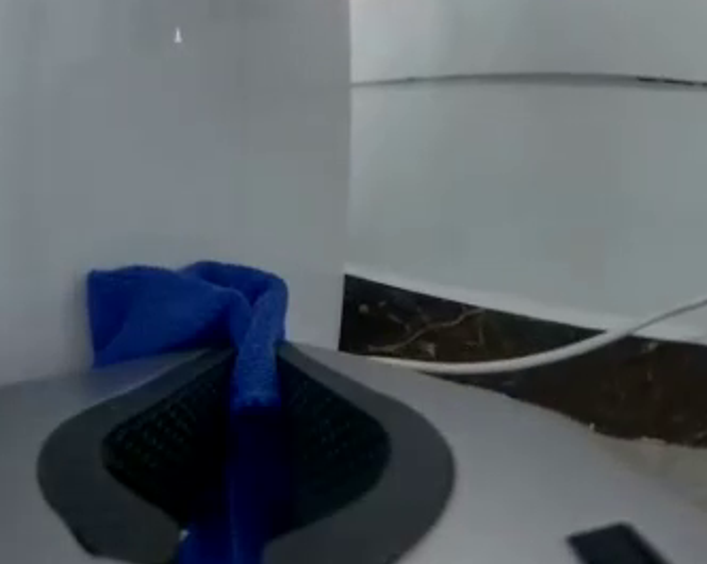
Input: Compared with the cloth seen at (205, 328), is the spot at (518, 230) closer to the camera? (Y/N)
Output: N
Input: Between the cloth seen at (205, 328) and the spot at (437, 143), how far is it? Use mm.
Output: That's roughly 245 millimeters.
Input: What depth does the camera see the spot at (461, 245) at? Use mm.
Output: 290 millimeters, roughly.
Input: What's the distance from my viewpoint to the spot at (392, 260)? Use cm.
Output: I'd say 32.2 centimeters.
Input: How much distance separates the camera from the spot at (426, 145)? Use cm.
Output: The spot at (426, 145) sits about 27.1 centimeters away.
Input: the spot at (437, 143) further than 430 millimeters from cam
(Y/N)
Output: N
